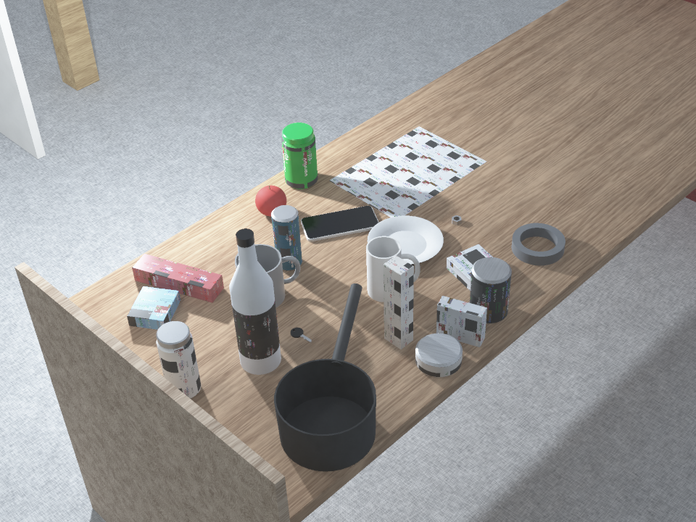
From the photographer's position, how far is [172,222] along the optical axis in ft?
10.69

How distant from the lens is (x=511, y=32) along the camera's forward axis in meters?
4.09

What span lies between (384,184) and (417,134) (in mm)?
211

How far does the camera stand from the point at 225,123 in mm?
3669

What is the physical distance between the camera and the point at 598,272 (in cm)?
301.4

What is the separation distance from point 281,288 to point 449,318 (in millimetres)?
336

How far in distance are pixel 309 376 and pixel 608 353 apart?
1225mm

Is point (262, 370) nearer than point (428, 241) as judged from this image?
Yes

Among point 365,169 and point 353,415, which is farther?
point 365,169

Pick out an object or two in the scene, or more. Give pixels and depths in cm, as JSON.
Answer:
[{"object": "can", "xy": [438, 355], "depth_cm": 187.6}, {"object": "jar", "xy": [178, 357], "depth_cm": 178.5}]

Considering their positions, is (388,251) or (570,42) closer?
(388,251)

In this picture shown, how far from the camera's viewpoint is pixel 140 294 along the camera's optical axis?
2038 millimetres

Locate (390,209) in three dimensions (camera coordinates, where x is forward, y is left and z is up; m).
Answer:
(2.258, -0.092, 0.112)

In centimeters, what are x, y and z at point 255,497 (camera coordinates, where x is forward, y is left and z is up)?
(164.6, 14.6, -37.3)

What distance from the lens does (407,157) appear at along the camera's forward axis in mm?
2400

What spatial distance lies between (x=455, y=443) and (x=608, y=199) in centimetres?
72.1

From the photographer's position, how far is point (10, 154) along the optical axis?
3.57 meters

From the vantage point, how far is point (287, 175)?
7.568 feet
